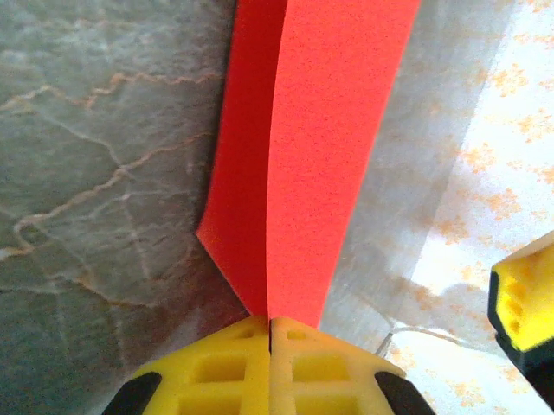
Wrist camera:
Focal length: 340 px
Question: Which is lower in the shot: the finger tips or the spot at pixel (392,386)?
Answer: In the shot, the spot at pixel (392,386) appears lower than the finger tips.

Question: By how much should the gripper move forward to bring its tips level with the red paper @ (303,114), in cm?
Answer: 4.1 cm more.

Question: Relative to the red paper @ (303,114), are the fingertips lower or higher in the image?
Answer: The fingertips are lower in the image.

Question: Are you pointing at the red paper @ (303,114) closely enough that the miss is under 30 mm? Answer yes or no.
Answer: No

